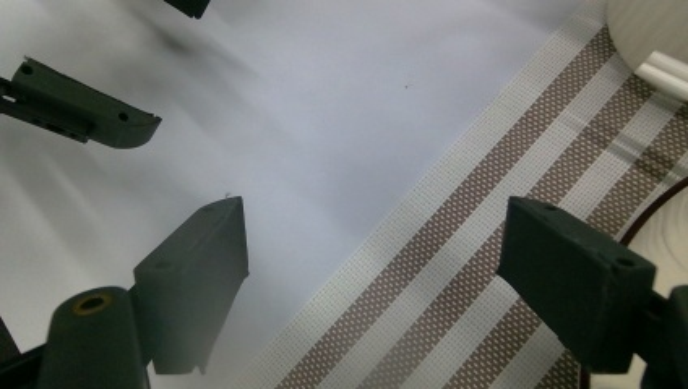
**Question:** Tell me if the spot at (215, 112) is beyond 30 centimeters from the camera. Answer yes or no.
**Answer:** No.

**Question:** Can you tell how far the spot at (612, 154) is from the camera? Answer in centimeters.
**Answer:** ~14 centimeters.

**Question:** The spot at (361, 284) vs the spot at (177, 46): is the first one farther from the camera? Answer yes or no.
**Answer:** No.

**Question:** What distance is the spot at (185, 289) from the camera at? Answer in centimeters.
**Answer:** ~6 centimeters.

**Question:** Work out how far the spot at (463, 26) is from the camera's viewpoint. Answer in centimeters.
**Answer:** ~17 centimeters.

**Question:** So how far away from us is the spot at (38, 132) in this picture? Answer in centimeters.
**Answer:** ~20 centimeters.

